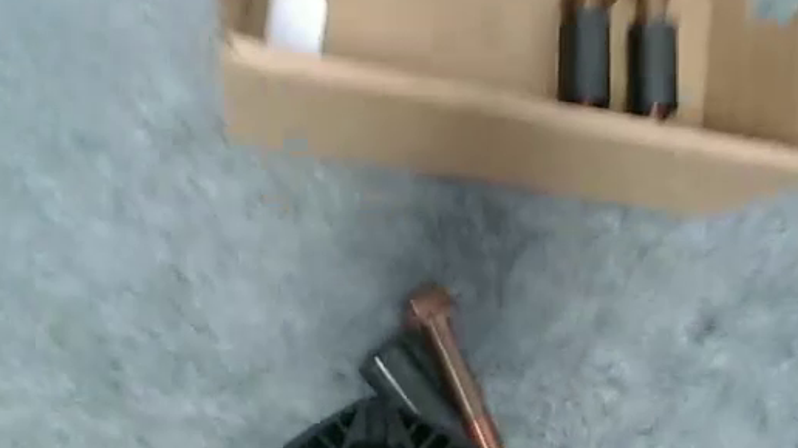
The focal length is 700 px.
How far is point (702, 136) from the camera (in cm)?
20.0
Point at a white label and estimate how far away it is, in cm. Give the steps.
Position in the image: (296, 14)
Opposite edges: (269, 12), (325, 19)
Apparent span = √((325 − 269)² + (19 − 12)²) = 56 px
Real span ≈ 1.9 cm
Depth = focal length × real span ÷ apparent span = 700 × 1.9 ÷ 56 = 23.8 cm
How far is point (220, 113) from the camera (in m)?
0.231
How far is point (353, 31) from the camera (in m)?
0.244
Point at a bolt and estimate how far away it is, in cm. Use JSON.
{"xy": [450, 369], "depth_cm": 23.4}
